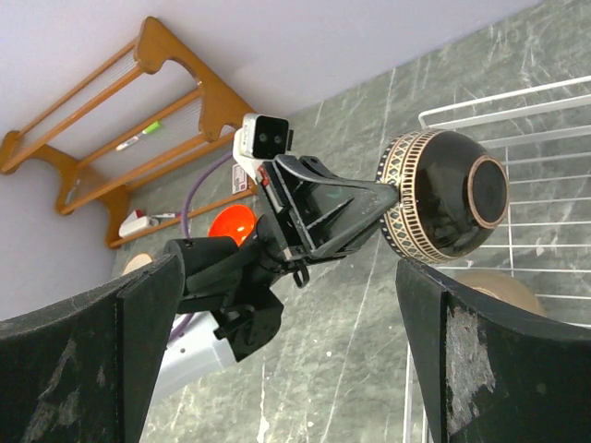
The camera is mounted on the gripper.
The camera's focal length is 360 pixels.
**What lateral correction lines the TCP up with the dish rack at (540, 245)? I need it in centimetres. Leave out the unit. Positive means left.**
-28.2

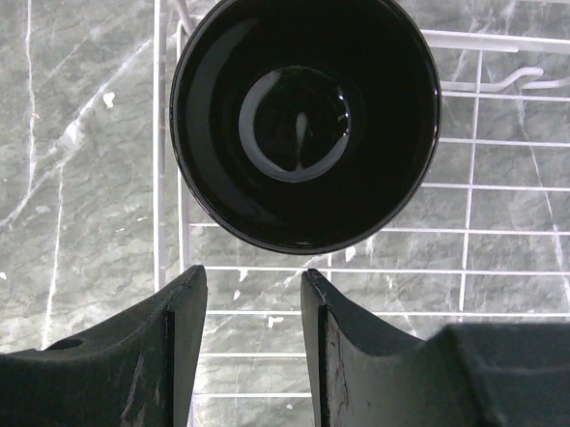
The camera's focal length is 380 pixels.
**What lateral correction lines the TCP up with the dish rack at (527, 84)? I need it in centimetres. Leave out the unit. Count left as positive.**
-18.6

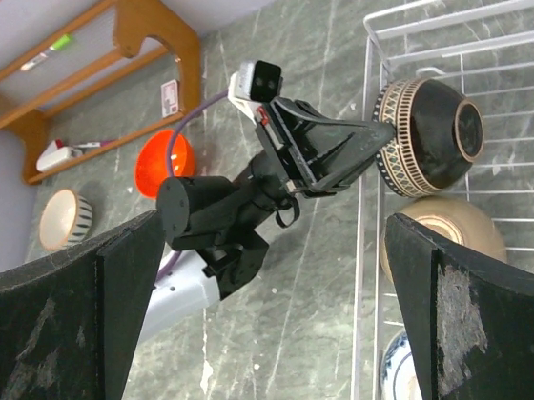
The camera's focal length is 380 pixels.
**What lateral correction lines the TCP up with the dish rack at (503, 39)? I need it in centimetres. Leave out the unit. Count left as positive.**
-25.3

